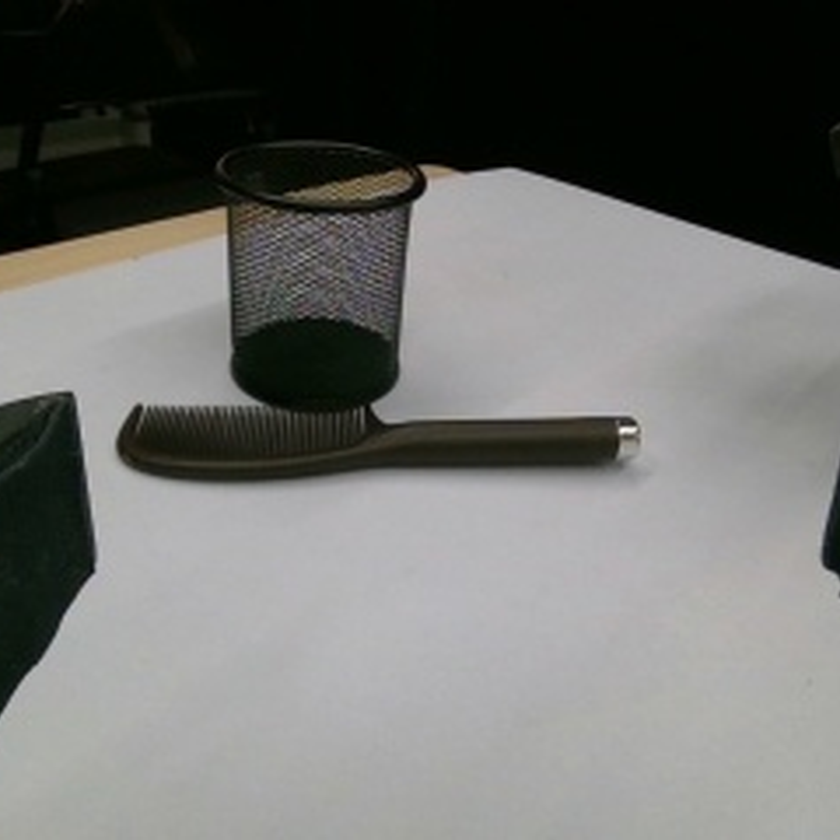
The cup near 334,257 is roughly 76 millimetres across.
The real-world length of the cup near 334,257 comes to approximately 129 millimetres.
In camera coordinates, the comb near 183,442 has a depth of 316 millimetres.
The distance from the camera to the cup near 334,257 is 309 millimetres.
